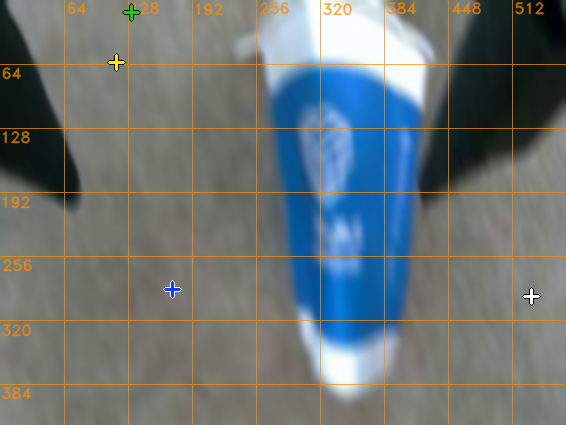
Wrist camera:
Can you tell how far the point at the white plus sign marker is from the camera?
24.0 centimeters.
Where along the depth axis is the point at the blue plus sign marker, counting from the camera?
20.0 centimeters.
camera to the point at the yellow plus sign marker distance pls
18.2 centimeters.
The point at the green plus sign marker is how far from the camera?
18.2 centimeters.
